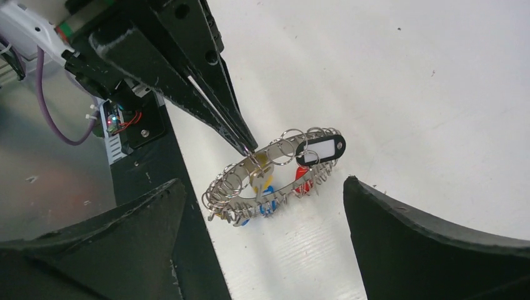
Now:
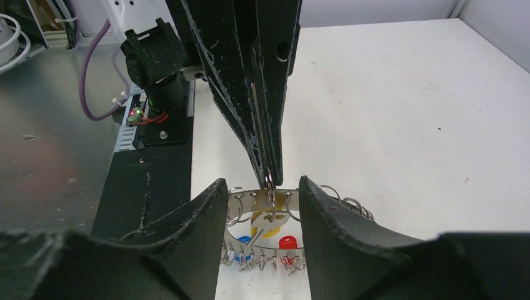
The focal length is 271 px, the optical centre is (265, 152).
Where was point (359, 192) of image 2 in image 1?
[337, 120]
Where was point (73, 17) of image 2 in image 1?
[7, 45]
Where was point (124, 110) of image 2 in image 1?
[101, 122]
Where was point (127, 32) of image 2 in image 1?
[63, 54]
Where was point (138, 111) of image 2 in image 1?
[114, 118]
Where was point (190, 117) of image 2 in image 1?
[163, 106]
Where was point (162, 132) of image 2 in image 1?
[143, 131]
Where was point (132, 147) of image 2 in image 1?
[123, 154]
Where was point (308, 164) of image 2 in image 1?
[284, 111]
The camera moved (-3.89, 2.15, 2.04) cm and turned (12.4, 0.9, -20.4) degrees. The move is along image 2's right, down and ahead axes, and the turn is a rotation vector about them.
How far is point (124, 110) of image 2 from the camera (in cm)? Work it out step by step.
In image 1: (101, 122)
Lens distortion: small
Corrected for the turn = (101, 122) rotated by (-12.4, -0.9, 20.4) degrees = (109, 124)
Disparity in x = 109 − 124 = -15 px
Pixels from centre = 109 − 265 = -156 px
Depth = (focal length × move right − pixels from centre × move ahead) ÷ disparity = (271 × (-3.89) − (-156) × 2.04) ÷ (-15) = (-1054.19 − (-318.24)) ÷ (-15) = -735.95 ÷ (-15) = 49.1 cm
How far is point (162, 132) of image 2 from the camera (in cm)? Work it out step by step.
In image 1: (143, 131)
Lens distortion: small
Corrected for the turn = (143, 131) rotated by (-12.4, -0.9, 20.4) degrees = (144, 147)
Disparity in x = 144 − 162 = -18 px
Pixels from centre = 144 − 265 = -121 px
Depth = (focal length × move right − pixels from centre × move ahead) ÷ disparity = (271 × (-3.89) − (-121) × 2.04) ÷ (-18) = (-1054.19 − (-246.84)) ÷ (-18) = -807.35 ÷ (-18) = 44.9 cm
